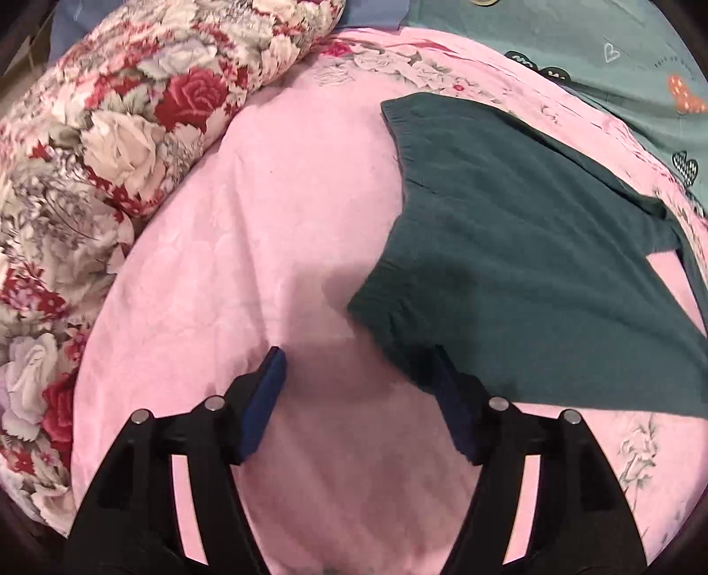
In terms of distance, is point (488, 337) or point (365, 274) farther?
point (365, 274)

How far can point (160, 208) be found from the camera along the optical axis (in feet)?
0.545

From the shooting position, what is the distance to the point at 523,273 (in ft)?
0.431

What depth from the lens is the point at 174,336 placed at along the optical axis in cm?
12.1

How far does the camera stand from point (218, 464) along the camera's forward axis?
0.163 feet

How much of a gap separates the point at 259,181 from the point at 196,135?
3.18 inches

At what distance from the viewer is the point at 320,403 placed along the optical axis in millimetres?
111

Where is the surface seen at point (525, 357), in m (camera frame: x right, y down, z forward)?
(0.085, 0.037, 0.112)

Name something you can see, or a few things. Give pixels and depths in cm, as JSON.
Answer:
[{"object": "pink floral bedspread", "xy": [275, 247], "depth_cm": 14.9}, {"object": "dark teal knit pants", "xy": [531, 274], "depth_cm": 13.1}]

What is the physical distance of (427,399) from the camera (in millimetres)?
112

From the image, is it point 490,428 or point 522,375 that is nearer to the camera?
point 490,428

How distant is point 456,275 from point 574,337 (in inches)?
3.22

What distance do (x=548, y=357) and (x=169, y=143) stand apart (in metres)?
0.279

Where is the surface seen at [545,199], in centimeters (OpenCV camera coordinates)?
(15.0, -6.5, 16.8)

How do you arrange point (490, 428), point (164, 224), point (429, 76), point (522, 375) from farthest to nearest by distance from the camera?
point (429, 76) > point (164, 224) > point (522, 375) > point (490, 428)

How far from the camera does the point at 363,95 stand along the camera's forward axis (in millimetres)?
237

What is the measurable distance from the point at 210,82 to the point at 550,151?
0.325 meters

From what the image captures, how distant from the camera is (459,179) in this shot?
0.168 m
